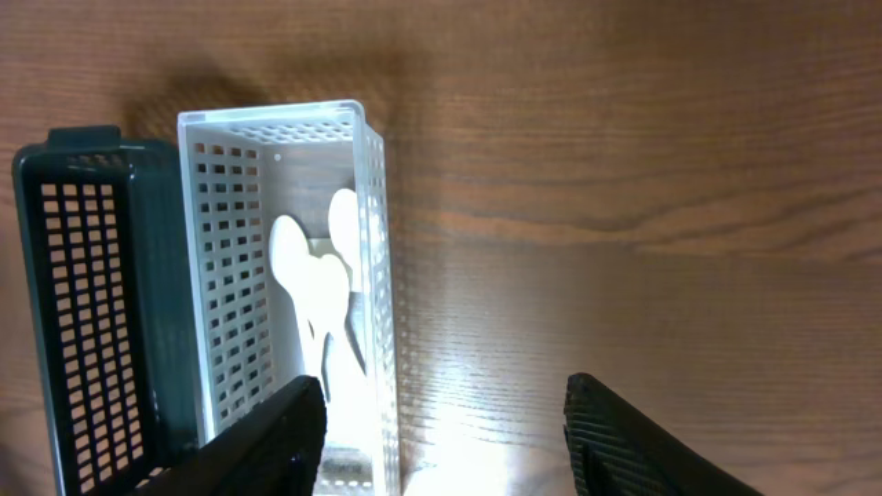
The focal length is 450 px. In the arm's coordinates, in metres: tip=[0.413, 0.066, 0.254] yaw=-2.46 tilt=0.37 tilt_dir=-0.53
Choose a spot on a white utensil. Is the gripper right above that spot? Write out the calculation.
White utensil: at (345, 200)
Where the gripper would land: (483, 262)
Gap right in the picture ~ -0.109 m
Gap up in the picture ~ 0.048 m
Picture right, in the arm's axes = (cos(yaw), sin(yaw)) = (cos(-2.46), sin(-2.46)) = (-0.777, -0.630)
Picture up, in the arm's axes = (-sin(yaw), cos(yaw)) = (0.630, -0.777)
Move = gap right * picture right + gap up * picture up = -0.109 * (-0.777, -0.630) + 0.048 * (0.630, -0.777) = (0.115, 0.031) m
New position = tip + move = (0.413, 0.066) + (0.115, 0.031) = (0.528, 0.097) m
Length of the move = sqrt(0.115**2 + 0.031**2) = 0.119 m
Lined up (within 0.02 m)? 0.119 >= 0.02, so no
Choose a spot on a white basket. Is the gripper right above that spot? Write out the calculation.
White basket: at (270, 157)
Where the gripper would land: (483, 262)
Gap right in the picture ~ -0.174 m
Gap up in the picture ~ 0.084 m
Picture right, in the arm's axes = (cos(yaw), sin(yaw)) = (cos(-2.46), sin(-2.46)) = (-0.777, -0.630)
Picture up, in the arm's axes = (-sin(yaw), cos(yaw)) = (0.630, -0.777)
Move = gap right * picture right + gap up * picture up = -0.174 * (-0.777, -0.630) + 0.084 * (0.630, -0.777) = (0.188, 0.044) m
New position = tip + move = (0.413, 0.066) + (0.188, 0.044) = (0.601, 0.110) m
Length of the move = sqrt(0.188**2 + 0.044**2) = 0.193 m
Lined up (within 0.02 m)? 0.193 >= 0.02, so no
